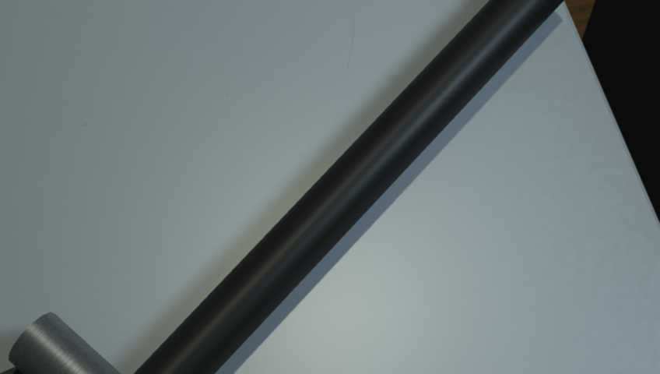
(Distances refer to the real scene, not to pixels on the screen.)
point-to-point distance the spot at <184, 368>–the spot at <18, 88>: 159mm.
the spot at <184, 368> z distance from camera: 702mm.
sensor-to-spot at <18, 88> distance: 773mm.
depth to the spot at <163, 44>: 781mm.
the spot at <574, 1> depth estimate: 1633mm.
